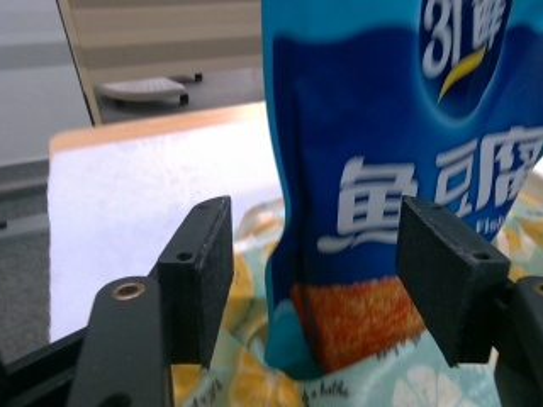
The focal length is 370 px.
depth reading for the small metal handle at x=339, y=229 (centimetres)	Not in view
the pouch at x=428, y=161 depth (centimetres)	14.7
